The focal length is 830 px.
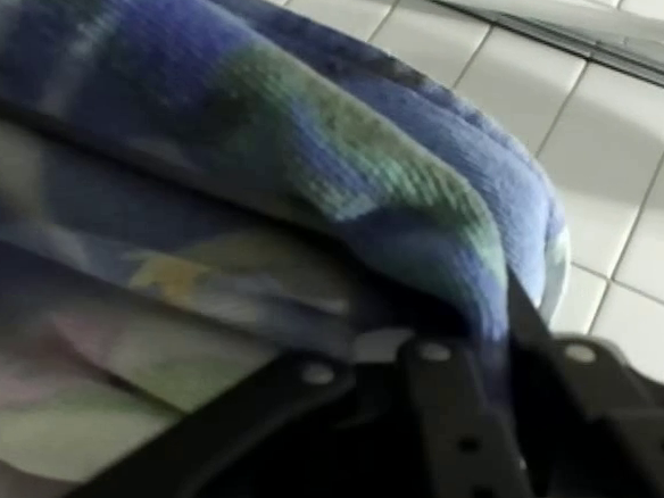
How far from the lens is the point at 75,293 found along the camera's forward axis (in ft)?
0.516

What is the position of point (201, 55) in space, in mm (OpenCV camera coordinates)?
(-22, -32, 137)

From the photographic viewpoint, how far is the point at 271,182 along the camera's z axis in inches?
5.41

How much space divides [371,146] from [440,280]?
0.024 m

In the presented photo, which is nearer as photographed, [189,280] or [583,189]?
[189,280]

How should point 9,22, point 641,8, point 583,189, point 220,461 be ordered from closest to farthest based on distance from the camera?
point 220,461 → point 9,22 → point 583,189 → point 641,8

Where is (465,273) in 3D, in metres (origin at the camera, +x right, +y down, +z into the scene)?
(0.021, 0.004, 0.131)

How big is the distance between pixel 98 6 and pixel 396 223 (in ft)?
0.199

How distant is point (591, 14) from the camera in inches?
23.84

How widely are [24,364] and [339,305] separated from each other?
0.063 metres

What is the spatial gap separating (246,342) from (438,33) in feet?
1.765

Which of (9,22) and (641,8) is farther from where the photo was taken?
(641,8)

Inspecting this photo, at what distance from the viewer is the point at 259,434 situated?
10.6 centimetres

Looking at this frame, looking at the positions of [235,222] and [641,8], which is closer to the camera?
[235,222]

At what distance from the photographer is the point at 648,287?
0.537m

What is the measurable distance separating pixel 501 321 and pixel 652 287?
1.441ft

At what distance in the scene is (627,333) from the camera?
1.705ft

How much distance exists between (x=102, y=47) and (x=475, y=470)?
90 mm

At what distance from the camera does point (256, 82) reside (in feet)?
0.445

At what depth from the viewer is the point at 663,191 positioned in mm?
574

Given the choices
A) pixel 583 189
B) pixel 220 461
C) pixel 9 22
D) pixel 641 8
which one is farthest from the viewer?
pixel 641 8

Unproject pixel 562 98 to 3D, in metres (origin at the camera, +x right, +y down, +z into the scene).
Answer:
(0.169, -0.111, 0.614)

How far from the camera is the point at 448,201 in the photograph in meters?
0.134
